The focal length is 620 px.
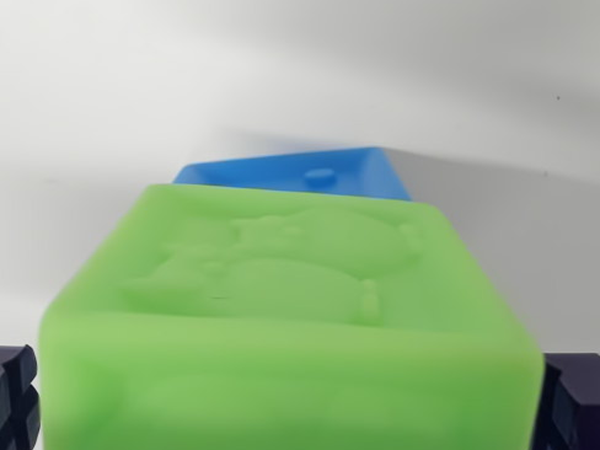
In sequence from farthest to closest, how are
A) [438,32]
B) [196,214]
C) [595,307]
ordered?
[595,307] > [438,32] > [196,214]

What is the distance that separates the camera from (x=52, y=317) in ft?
0.226

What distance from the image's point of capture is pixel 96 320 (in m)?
0.069

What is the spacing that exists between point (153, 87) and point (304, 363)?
0.366 feet

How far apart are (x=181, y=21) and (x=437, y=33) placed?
0.210 feet

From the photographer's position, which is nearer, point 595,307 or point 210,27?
point 210,27

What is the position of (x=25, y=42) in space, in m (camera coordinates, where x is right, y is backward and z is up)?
(-0.070, -0.157, 0.046)

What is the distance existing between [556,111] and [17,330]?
6.35 inches

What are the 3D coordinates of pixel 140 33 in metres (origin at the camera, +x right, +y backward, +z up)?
(-0.040, -0.156, 0.048)

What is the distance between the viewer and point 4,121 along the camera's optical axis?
16.3 cm

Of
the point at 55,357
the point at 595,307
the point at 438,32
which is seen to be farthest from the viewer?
the point at 595,307

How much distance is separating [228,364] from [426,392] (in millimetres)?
22

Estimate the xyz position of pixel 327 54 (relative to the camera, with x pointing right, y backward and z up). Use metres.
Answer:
(0.007, -0.157, 0.043)

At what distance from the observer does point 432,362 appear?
68mm

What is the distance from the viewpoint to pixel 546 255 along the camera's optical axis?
0.571 ft

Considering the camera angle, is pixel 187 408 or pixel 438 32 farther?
pixel 438 32

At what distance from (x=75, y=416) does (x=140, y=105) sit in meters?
0.107

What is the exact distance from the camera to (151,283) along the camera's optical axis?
7.8 cm

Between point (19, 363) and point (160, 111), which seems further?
point (160, 111)

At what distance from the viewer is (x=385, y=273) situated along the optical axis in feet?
0.280

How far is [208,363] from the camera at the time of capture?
0.224 feet

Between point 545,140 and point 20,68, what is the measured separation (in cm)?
13.7

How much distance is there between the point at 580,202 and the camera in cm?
16.9
